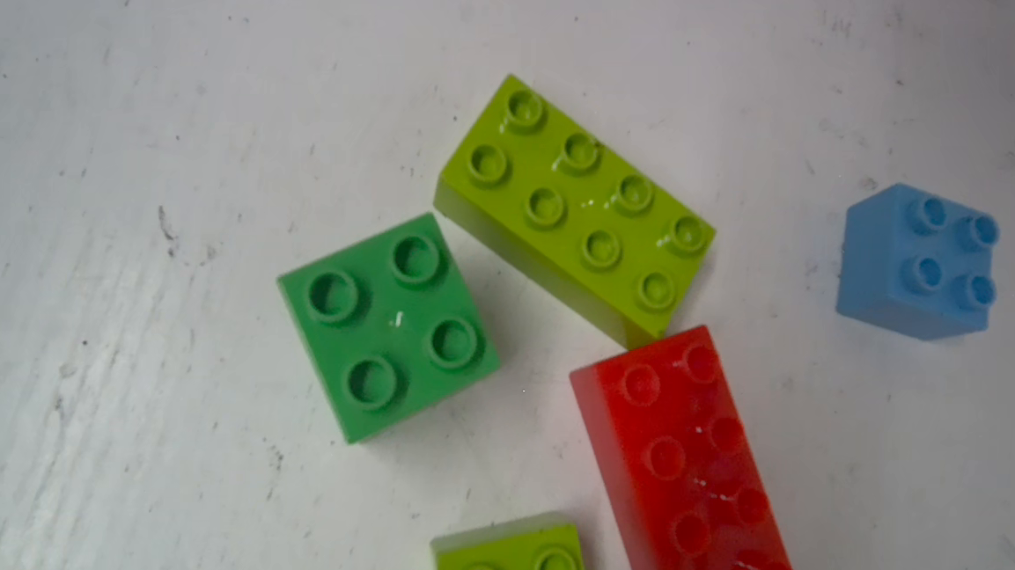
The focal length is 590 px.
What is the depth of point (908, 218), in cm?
16.1
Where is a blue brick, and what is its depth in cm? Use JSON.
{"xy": [921, 243], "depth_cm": 16.2}
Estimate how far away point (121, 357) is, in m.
0.136
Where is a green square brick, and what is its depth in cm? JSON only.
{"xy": [380, 302], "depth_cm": 11.1}
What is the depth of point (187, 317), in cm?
14.0
